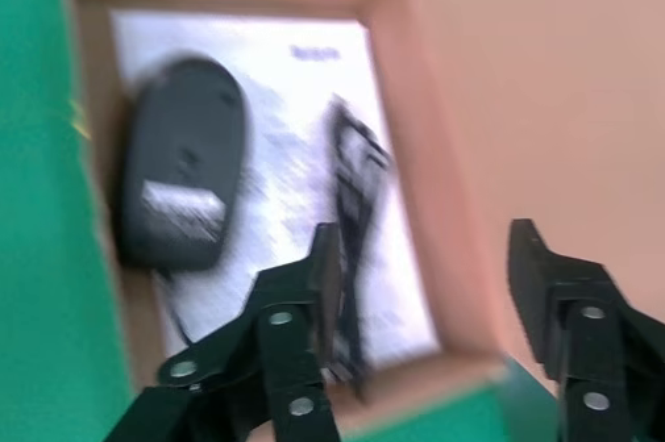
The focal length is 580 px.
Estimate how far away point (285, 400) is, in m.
0.093
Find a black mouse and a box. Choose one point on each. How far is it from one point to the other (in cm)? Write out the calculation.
Black mouse: at (183, 159), depth: about 27.9 cm
Box: at (552, 125), depth: about 37.0 cm
Offset in the image plane: about 20.8 cm
Depth offset = 37.0 - 27.9 = 9.1 cm
Distance = sqrt(offset in the image plane^2 + depth offset^2) = sqrt(20.8^2 + 9.1^2) = 22.7 cm
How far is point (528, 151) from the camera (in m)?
0.357
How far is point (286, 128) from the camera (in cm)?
34.0
